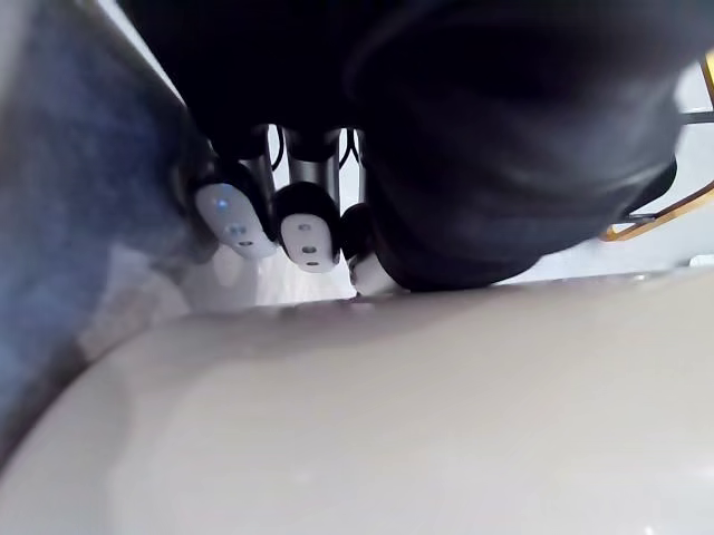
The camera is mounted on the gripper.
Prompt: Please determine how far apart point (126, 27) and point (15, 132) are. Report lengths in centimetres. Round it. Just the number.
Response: 4

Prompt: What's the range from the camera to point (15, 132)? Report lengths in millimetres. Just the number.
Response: 60

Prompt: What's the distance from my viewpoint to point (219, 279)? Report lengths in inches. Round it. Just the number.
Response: 5

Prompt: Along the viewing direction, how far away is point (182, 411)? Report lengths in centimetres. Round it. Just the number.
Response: 6

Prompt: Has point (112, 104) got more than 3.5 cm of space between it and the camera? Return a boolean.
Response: true

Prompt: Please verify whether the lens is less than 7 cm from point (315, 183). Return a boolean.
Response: false

